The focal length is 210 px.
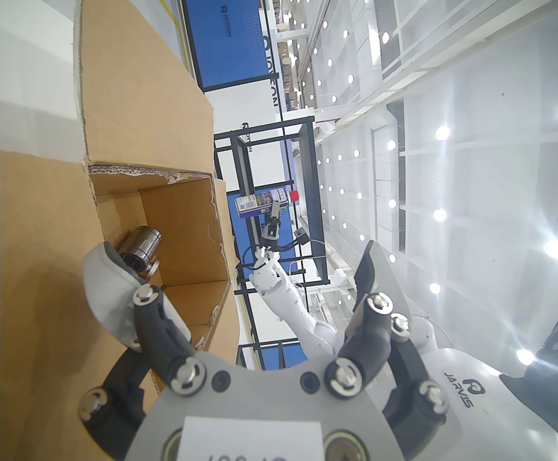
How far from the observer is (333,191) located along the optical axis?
6.977 m

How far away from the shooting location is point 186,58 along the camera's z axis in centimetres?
258.9

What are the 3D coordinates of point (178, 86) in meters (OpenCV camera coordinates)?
(-0.099, -0.167, 0.228)

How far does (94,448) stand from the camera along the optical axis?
0.096 metres

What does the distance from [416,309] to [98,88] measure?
638.4 cm

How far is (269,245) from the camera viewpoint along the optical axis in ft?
2.144

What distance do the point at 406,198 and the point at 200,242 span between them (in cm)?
558.5

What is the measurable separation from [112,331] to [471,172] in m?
5.224

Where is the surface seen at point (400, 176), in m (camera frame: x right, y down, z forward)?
(3.160, -1.366, 4.826)

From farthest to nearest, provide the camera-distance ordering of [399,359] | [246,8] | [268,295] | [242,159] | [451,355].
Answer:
1. [246,8]
2. [242,159]
3. [268,295]
4. [451,355]
5. [399,359]

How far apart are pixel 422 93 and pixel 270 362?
18.907 ft

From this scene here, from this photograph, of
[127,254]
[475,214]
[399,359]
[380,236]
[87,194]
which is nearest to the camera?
[399,359]

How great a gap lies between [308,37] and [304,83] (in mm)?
1097

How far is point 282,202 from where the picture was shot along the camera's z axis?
0.666 metres

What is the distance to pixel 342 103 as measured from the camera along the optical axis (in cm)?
549.6

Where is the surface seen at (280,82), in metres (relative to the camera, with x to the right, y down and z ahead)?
(0.196, -2.063, 2.775)

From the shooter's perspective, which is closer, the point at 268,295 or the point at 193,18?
the point at 268,295

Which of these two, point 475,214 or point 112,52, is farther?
point 475,214

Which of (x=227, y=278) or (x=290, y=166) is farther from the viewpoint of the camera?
(x=290, y=166)

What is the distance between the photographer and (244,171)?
3.527ft

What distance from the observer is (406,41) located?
12.063ft

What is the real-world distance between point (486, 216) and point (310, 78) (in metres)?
5.513

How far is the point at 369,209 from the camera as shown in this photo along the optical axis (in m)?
5.760
